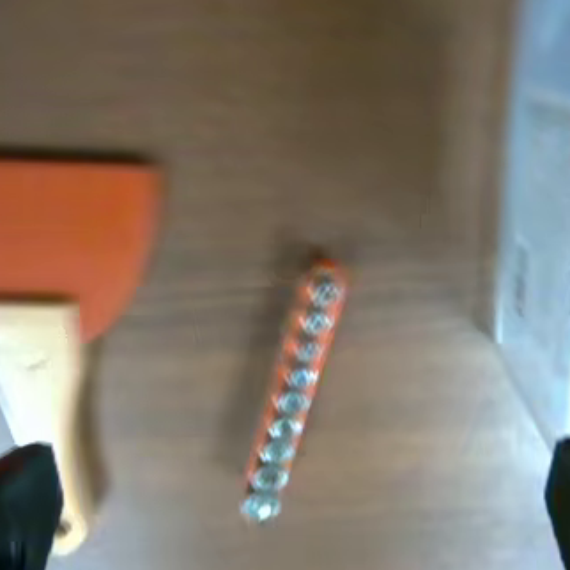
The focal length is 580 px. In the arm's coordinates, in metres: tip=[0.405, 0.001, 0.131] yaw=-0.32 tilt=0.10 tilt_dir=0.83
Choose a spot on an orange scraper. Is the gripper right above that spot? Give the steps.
Orange scraper: at (29, 231)
Going straight down, the gripper lands at: (291, 225)
Offset right in the image ~ -0.099 m
Offset up in the image ~ 0.001 m
Image right, in the arm's axes = (cos(yaw), sin(yaw)) = (cos(-0.32), sin(-0.32)) = (0.949, -0.315)
Image up, in the arm's axes = (-sin(yaw), cos(yaw)) = (0.315, 0.949)
Move = offset right * image right + offset up * image up = -0.099 * (0.949, -0.315) + 0.001 * (0.315, 0.949) = (-0.094, 0.032) m
Goal = tip + move = (0.405, 0.001) + (-0.094, 0.032) = (0.311, 0.033) m
Distance to move = sqrt((-0.094)**2 + 0.032**2) = 0.099 m
Lined up (within 0.02 m)? 0.099 >= 0.02, so no
